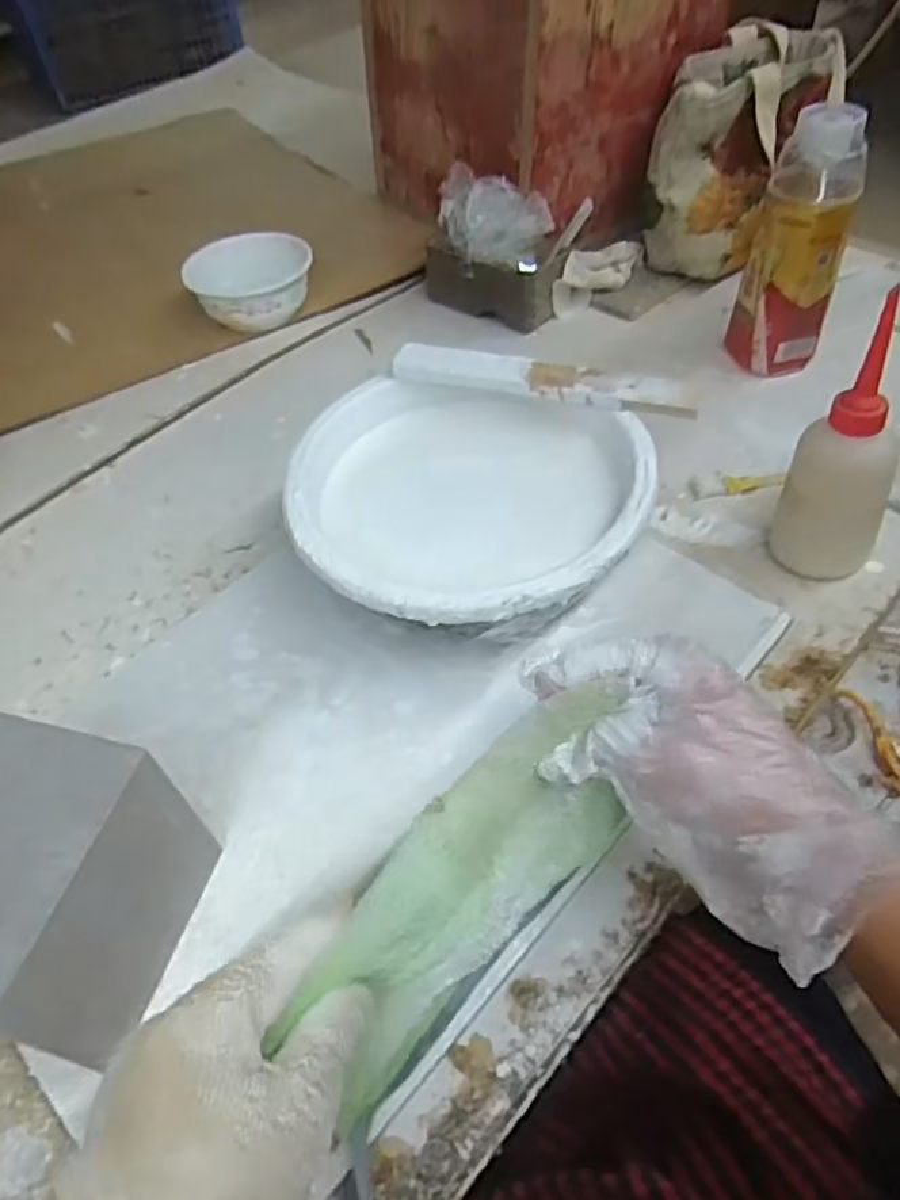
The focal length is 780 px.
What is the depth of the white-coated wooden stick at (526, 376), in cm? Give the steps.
Edge pixels: (394, 360), (691, 399)
Physical span ≈ 19.7 cm
Span in the image = √((691 - 394)² + (399 - 360)²) = 300 px
Distance from the camera = focal length · physical span / span in the image = 780 · 19.7 / 300 = 51.2 cm
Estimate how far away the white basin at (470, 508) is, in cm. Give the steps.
Edge pixels: (285, 474), (641, 531)
Physical span ≈ 22.9 cm
Span in the image = √((641 - 285)² + (531 - 474)²) = 361 px
Distance from the camera = focal length · physical span / span in the image = 780 · 22.9 / 361 = 49.5 cm
